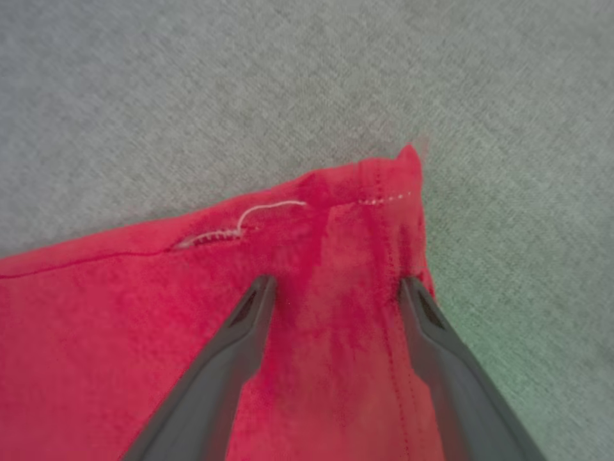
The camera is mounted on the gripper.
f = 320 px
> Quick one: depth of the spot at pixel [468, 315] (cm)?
Around 9.7 cm.
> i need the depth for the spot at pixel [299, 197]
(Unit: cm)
Estimated at 10.4 cm.
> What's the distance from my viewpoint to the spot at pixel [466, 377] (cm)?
Approximately 6.3 cm.
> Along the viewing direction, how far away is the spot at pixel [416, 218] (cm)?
Looks like 10.0 cm.
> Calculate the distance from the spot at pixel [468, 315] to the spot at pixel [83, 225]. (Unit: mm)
Approximately 134 mm.
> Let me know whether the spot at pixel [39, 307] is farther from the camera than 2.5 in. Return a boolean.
true
